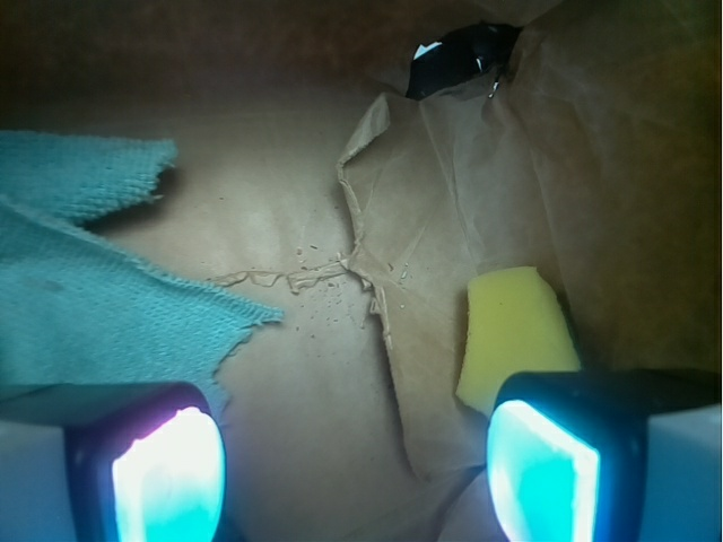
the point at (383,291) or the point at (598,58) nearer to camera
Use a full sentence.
Comparing the point at (383,291) with the point at (598,58), the nearer to the camera is the point at (598,58).
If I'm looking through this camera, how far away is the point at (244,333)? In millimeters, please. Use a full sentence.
As far as I can tell, the point at (244,333) is 128 mm from the camera.
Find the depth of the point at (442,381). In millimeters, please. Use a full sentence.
The point at (442,381) has a depth from the camera of 140 mm.
